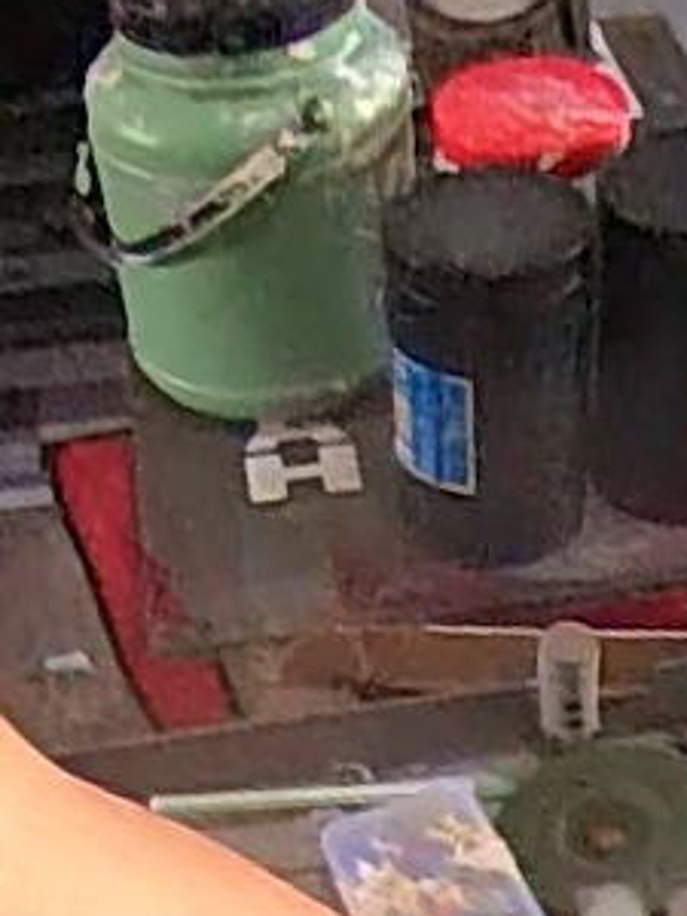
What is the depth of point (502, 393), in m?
0.796
